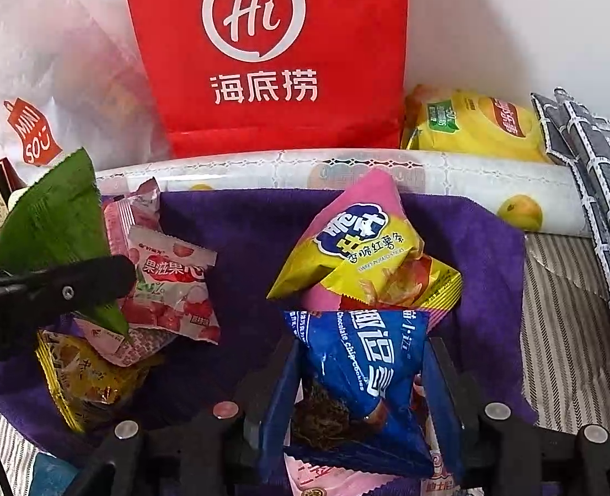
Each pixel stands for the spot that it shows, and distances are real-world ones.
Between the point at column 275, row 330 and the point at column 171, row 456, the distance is 13.7 cm.
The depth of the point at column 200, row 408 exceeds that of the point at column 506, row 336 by 2.7 cm.
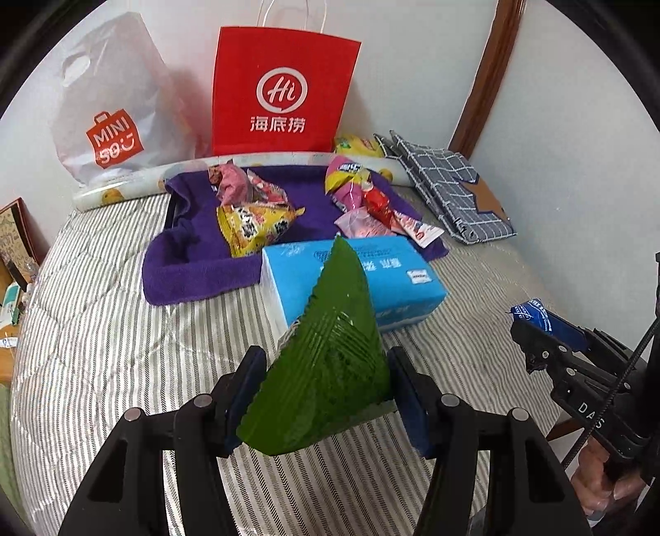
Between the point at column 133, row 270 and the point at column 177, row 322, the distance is 10.1 cm.
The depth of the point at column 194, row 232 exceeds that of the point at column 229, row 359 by 8.0 cm.
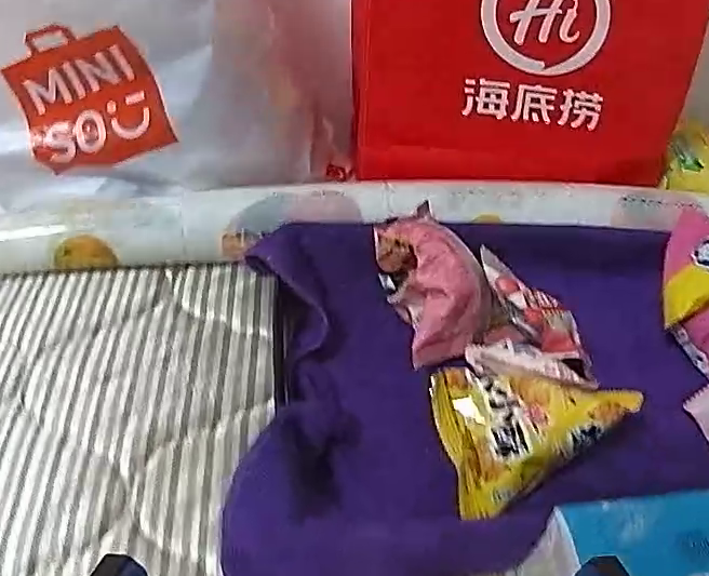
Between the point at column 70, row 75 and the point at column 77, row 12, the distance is 4.4 cm.
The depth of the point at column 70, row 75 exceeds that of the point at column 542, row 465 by 9.0 cm.
